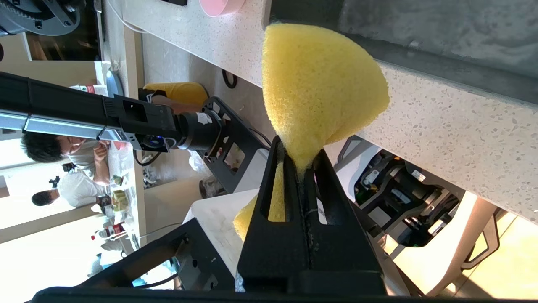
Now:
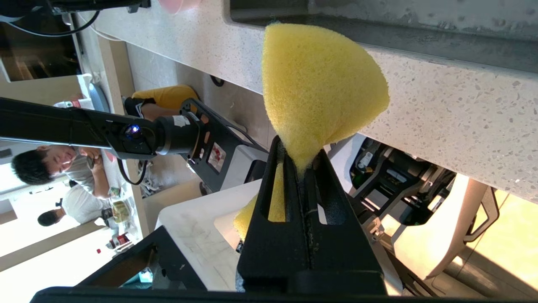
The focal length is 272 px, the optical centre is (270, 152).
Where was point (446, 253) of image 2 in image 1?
[442, 277]
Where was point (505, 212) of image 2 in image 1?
[504, 243]
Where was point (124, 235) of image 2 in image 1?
[120, 224]
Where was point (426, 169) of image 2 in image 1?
[431, 193]
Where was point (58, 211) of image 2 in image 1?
[52, 192]
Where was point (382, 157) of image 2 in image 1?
[388, 176]
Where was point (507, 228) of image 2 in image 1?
[504, 260]
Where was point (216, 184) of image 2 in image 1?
[231, 184]
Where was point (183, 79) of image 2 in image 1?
[194, 77]
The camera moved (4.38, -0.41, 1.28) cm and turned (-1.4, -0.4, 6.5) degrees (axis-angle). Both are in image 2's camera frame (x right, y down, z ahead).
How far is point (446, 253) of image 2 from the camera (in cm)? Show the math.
Match in image 1: (442, 277)
Lens distortion: small
Corrected for the turn = (442, 277) rotated by (1.4, 0.4, -6.5) degrees = (456, 249)
Parallax in x = 456 - 446 = 10 px
Pixels from centre = 456 - 270 = 186 px
Depth = (focal length · move right - pixels from centre · move ahead) / parallax = (272 · 4.38 - 186 · 1.28) / 10 = (1191.36 - 238.08) / 10 = 953.28 / 10 = 95.3 cm
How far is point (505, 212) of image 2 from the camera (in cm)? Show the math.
Match in image 1: (504, 243)
Lens distortion: small
Corrected for the turn = (504, 243) rotated by (1.4, 0.4, -6.5) degrees = (514, 209)
Parallax in x = 514 - 505 = 9 px, too small to triangulate
Depth by eye ≈ 99.2 cm
